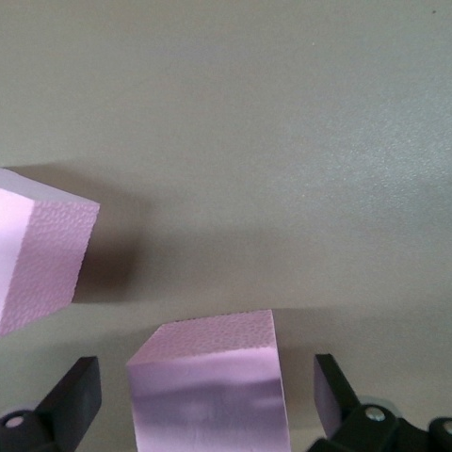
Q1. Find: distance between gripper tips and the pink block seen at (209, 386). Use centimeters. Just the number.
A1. 2.2

